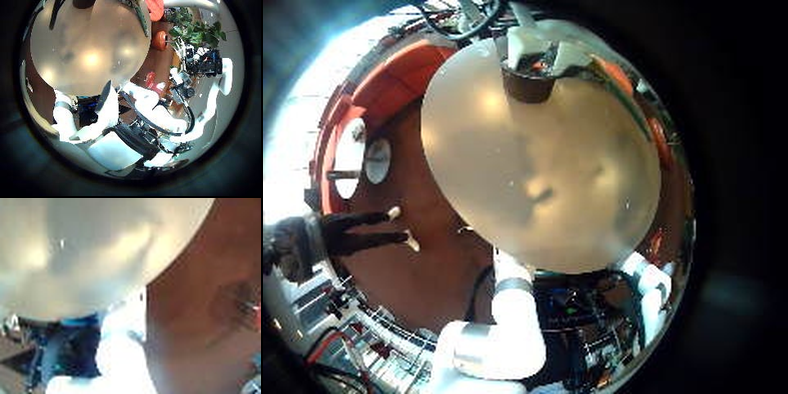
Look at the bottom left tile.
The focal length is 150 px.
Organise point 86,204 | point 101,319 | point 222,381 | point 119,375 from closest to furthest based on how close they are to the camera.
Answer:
point 119,375, point 86,204, point 101,319, point 222,381

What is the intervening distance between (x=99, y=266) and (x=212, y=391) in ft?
8.215

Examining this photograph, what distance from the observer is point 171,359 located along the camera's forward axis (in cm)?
153.7

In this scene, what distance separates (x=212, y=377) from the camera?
1748 mm

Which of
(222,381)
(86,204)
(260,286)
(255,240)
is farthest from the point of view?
(222,381)

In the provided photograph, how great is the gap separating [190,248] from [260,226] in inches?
29.55

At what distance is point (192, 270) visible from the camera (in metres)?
1.107

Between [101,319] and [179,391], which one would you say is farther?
[179,391]

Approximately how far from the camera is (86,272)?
345mm

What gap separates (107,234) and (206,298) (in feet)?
3.802

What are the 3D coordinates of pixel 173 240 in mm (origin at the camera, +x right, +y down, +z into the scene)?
(87, -120, 304)

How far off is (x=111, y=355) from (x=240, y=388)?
3.006 meters

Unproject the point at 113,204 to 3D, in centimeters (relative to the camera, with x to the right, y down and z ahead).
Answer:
(-4.8, -17.6, 28.2)

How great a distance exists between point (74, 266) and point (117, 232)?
12.1cm

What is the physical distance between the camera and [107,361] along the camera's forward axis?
0.895ft

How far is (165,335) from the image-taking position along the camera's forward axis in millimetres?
1393

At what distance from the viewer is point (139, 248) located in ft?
1.040

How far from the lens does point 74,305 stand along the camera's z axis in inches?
14.99

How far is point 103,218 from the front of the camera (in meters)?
0.295

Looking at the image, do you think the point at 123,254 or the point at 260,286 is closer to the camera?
the point at 123,254

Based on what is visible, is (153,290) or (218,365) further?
(218,365)

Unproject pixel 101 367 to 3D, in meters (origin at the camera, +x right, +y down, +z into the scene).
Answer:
(-0.059, 0.124, 0.276)

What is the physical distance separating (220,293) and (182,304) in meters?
0.371
